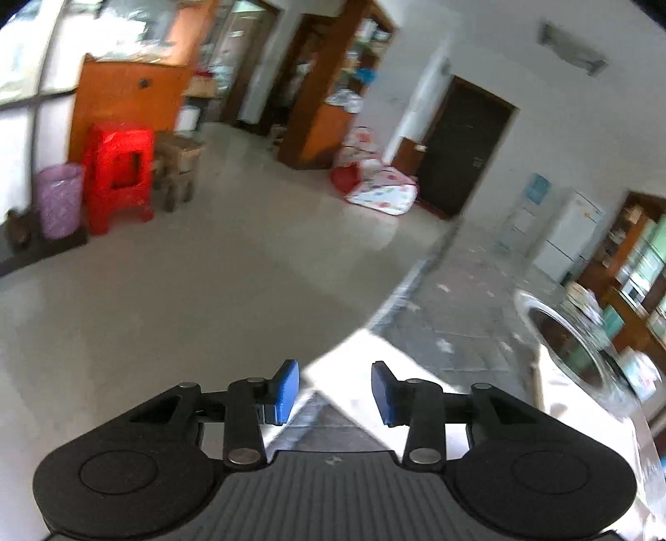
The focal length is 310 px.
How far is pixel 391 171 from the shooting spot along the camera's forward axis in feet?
10.211

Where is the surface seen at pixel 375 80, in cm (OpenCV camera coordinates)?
(48.5, -256.5, 309.2)

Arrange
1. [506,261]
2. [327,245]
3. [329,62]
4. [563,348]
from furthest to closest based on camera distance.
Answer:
[329,62] → [327,245] → [506,261] → [563,348]

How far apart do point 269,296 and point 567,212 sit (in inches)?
148.13

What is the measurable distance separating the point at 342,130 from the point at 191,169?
7.711 ft

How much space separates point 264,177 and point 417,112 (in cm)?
225.7

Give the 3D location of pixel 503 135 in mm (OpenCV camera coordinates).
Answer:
(2333, -2169, 3440)

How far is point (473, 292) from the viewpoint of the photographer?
1.530ft

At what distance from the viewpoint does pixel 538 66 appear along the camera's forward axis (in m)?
2.699

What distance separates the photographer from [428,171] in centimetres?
417.1

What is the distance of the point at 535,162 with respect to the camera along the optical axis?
10.899 ft

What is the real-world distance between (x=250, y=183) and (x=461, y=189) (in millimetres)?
3096

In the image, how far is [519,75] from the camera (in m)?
2.920

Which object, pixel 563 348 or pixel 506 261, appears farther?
pixel 506 261

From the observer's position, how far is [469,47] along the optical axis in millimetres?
3032

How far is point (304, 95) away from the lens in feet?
9.077

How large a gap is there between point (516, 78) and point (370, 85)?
214.1 centimetres

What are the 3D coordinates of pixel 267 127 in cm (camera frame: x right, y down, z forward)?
(-94.6, -229.4, 380.4)

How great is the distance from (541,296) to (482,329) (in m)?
0.436

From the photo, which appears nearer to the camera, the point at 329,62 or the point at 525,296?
the point at 525,296

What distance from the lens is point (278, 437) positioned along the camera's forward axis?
0.167m

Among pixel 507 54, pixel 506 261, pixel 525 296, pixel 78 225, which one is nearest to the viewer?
pixel 525 296
